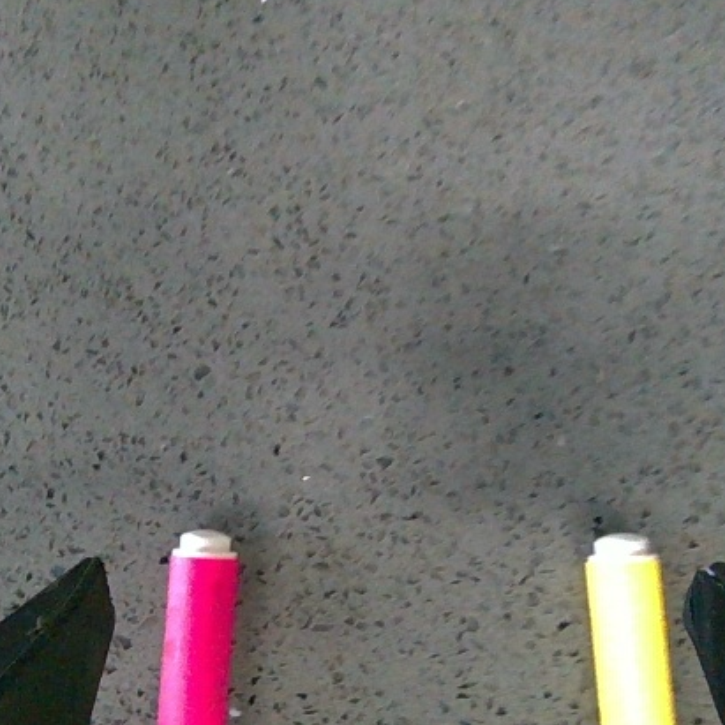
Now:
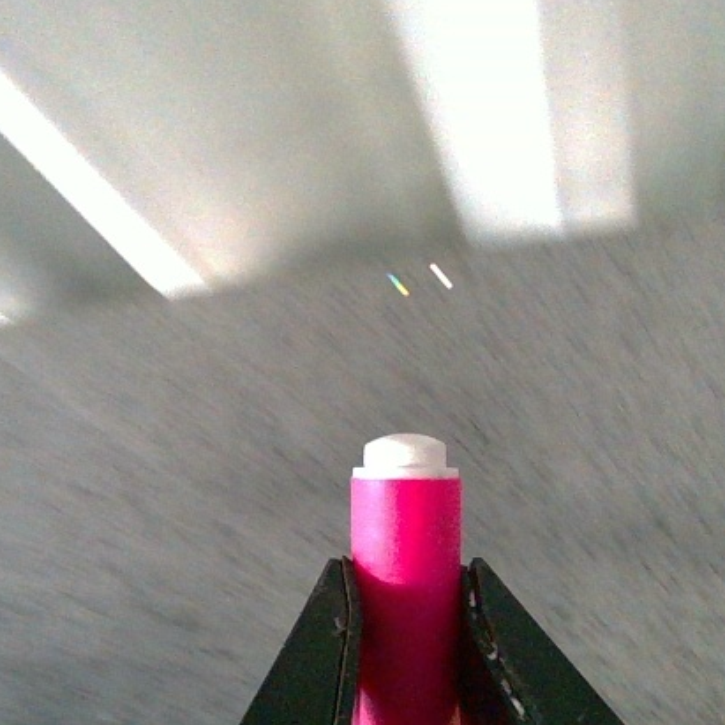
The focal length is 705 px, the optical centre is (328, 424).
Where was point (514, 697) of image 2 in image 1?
on the gripper
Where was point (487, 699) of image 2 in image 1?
on the gripper
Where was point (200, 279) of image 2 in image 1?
out of view
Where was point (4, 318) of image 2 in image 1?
out of view
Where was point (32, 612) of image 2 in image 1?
out of view
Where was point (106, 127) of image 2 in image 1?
out of view
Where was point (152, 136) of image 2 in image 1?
out of view
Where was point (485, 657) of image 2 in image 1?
on the gripper
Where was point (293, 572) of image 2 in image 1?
[30, 430]
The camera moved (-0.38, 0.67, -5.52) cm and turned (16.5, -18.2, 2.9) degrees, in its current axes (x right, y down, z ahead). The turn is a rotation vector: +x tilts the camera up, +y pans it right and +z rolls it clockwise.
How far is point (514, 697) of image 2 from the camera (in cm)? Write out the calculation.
Match in image 1: it moves with the camera, so can't triangulate
Depth ≈ 7.0 cm
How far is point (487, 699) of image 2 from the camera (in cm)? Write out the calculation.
Match in image 1: it moves with the camera, so can't triangulate
Depth ≈ 7.3 cm
